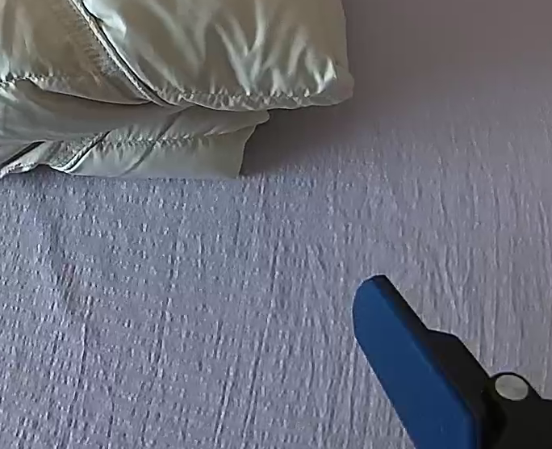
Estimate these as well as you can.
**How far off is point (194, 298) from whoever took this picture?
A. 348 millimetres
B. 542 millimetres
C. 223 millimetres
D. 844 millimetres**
C.

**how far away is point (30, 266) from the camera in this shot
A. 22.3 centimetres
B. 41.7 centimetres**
A.

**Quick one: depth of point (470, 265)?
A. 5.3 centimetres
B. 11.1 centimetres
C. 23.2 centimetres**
C.

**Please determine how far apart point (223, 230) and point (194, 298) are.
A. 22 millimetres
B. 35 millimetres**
B.

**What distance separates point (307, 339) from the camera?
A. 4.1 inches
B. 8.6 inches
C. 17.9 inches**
B.

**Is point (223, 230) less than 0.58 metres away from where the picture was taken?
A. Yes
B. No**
A.

